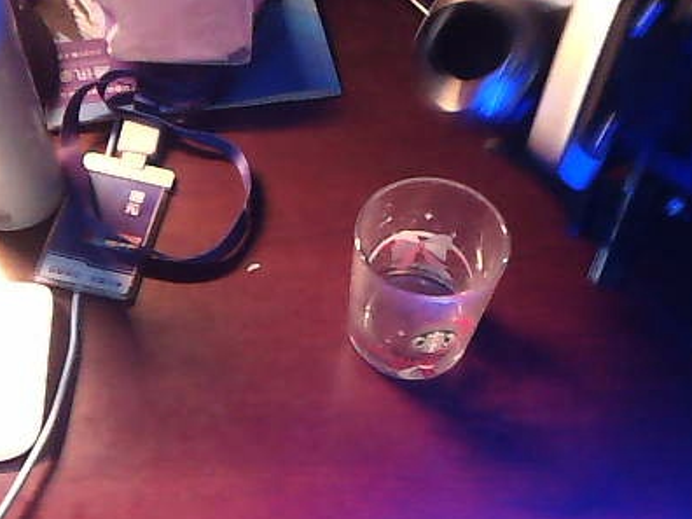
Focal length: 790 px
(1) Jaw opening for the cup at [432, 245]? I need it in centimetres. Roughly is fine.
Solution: 7 centimetres
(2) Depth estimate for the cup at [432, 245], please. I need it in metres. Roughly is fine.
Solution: 0.44 metres
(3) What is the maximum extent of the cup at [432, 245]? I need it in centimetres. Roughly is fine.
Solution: 11 centimetres
